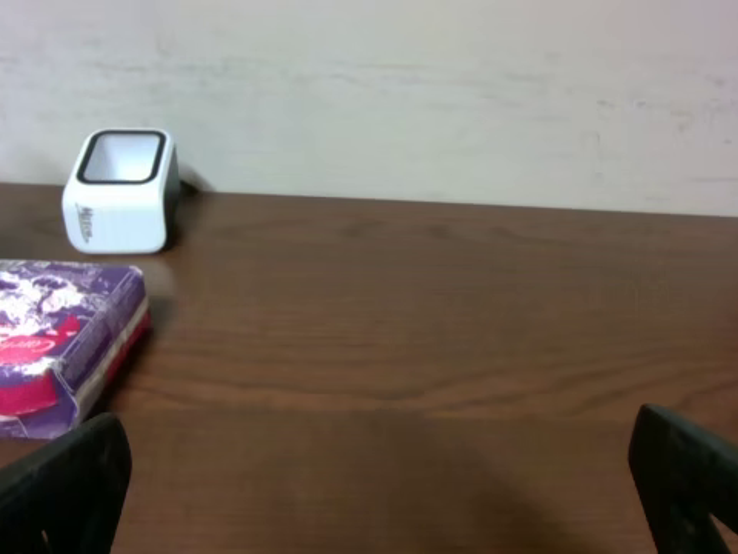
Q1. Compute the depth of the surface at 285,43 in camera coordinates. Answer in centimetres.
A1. 51.7

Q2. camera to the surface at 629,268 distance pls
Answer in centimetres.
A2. 50.8

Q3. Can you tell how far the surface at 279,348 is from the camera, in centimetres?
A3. 37.2

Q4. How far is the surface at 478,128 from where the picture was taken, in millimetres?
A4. 570

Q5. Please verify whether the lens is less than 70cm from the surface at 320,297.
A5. Yes.

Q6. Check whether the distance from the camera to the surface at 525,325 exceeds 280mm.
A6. Yes.

